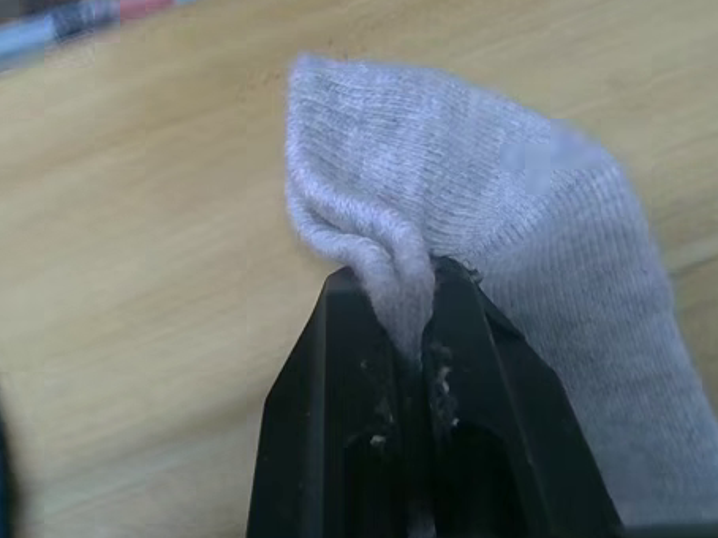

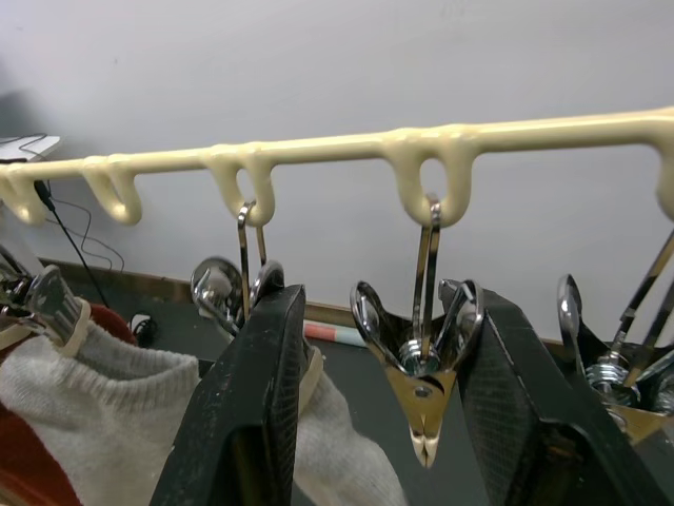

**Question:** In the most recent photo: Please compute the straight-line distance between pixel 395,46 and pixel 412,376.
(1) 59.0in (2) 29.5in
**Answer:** (2)

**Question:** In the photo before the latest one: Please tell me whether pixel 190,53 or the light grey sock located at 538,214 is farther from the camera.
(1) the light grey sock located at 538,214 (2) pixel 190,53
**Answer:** (2)

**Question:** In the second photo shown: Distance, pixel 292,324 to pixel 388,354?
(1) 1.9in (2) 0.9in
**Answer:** (2)

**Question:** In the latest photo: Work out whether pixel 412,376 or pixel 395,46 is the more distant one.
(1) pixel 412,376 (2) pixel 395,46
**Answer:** (2)

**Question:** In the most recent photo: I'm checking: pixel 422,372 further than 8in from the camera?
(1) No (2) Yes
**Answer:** (1)

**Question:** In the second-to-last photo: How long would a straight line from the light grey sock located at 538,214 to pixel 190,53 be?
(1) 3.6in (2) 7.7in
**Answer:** (1)

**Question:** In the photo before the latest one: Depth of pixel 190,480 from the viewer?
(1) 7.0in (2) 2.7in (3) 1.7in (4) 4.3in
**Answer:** (4)

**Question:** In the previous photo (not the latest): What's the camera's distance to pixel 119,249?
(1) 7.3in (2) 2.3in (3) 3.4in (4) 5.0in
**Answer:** (4)

